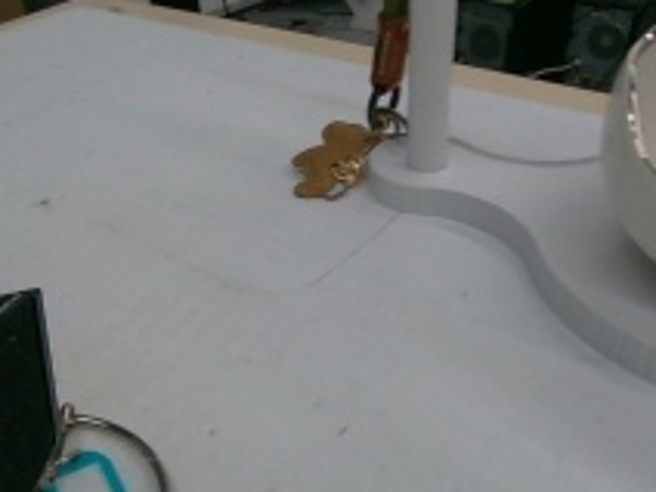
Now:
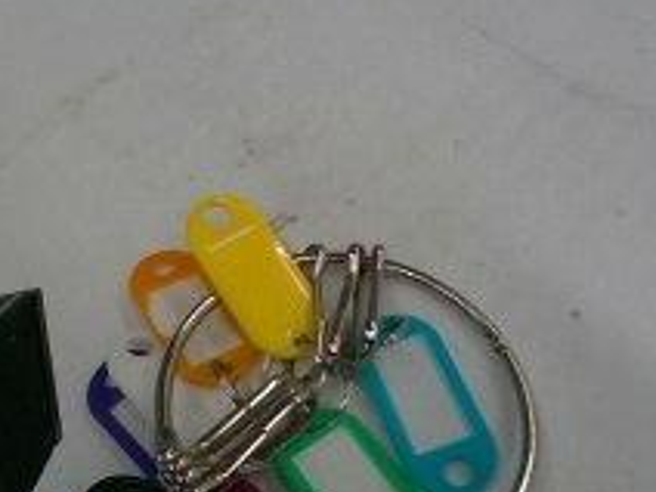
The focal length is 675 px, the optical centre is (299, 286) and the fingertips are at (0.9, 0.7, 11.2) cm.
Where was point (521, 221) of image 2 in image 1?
[180, 375]
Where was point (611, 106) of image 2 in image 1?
[250, 293]
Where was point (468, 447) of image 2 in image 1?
out of view
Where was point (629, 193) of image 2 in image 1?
[256, 347]
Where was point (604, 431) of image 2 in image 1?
out of view
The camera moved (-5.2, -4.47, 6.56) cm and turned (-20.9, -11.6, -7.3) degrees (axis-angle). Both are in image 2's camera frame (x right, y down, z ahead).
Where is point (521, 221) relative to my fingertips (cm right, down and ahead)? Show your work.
Same point in image 1: (180, 375)
Lens distortion: small
Corrected for the turn = (180, 375) rotated by (20.9, 11.6, 7.3) degrees = (324, 118)
Parallax in x = 324 - 521 = -197 px
Pixels from centre = 324 - 299 = 25 px
Depth = (focal length · move right - pixels from centre · move ahead) / parallax = (675 · (-5.2) - 25 · 6.56) / (-197) = (-3510 - 164) / (-197) = -3674 / (-197) = 18.6 cm
Right of the camera = (x - centre x) · depth / focal length = (521 - 299) · 18.6 / 675 = 6.1 cm
Down from the camera = (y - centre y) · depth / focal length = (221 - 286) · 18.6 / 675 = -1.8 cm
Offset = (right, down, depth) - fingertips = (6.1, -1.8, 18.6) - (0.9, 0.7, 11.2) = (5.2, -2.5, 7.4) cm
Between the fingers? no
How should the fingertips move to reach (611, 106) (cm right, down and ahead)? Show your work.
Same point in image 1: (250, 293)
Lens distortion: small
Corrected for the turn = (250, 293) rotated by (20.9, 11.6, 7.3) degrees = (406, 38)
Parallax in x = 406 - 611 = -205 px
Pixels from centre = 406 - 299 = 107 px
Depth = (focal length · move right - pixels from centre · move ahead) / parallax = (675 · (-5.2) - 107 · 6.56) / (-205) = (-3510 - 701.92) / (-205) = -4211.92 / (-205) = 20.5 cm
Right of the camera = (x - centre x) · depth / focal length = (611 - 299) · 20.5 / 675 = 9.5 cm
Down from the camera = (y - centre y) · depth / focal length = (106 - 286) · 20.5 / 675 = -5.5 cm
Offset = (right, down, depth) - fingertips = (9.5, -5.5, 20.5) - (0.9, 0.7, 11.2) = (8.6, -6.2, 9.3) cm
Between the fingers? no
